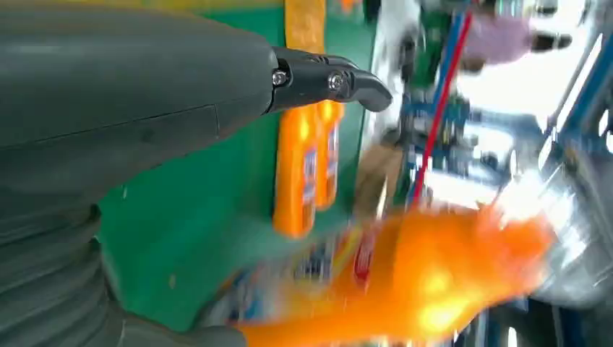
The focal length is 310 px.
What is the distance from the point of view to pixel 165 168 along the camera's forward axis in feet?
1.13

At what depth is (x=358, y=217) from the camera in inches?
41.79

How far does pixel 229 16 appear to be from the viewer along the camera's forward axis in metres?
0.36

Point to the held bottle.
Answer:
(405, 288)
